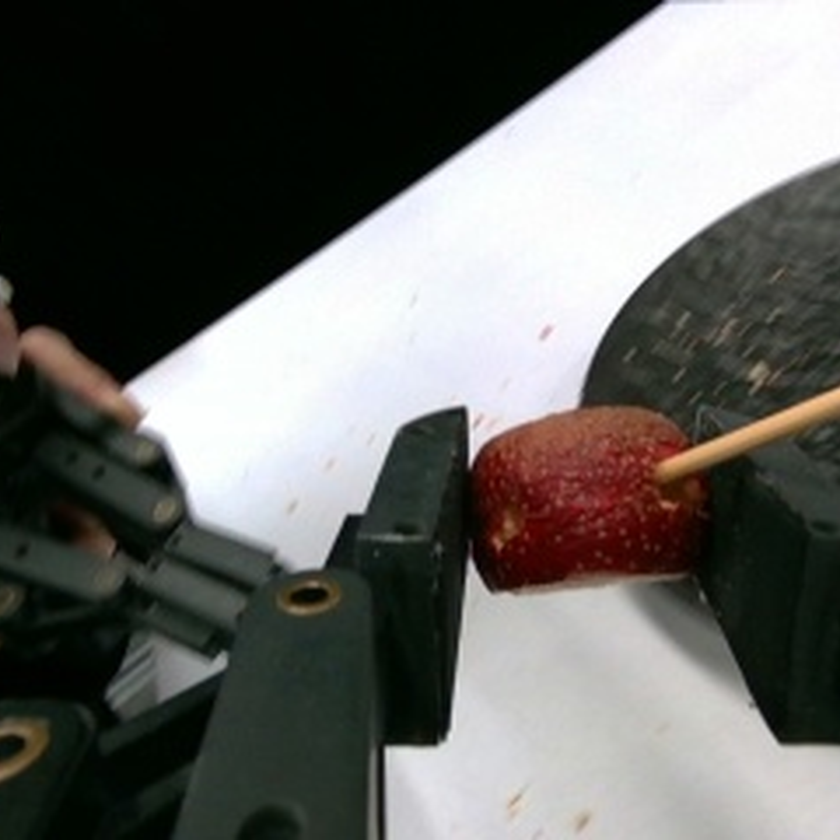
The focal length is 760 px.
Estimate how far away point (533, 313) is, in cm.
35.2
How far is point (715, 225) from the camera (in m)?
0.290
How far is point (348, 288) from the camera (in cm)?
47.7
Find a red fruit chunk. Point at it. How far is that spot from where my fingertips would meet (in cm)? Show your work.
Where the fingertips would meet: at (580, 463), depth ≈ 11.2 cm
Red fruit chunk: at (579, 523), depth ≈ 8.6 cm
Ahead = object depth - fingertip depth = 8.6 - 11.2 = -2.6 cm
Right of the fingertips ≈ -0.2 cm
Down from the fingertips ≈ 0.5 cm
Straight-line distance = sqrt(ahead^2 + right^2 + down^2) = sqrt((-2.6)^2 + (-0.2)^2 + 0.5^2) = 2.7 cm
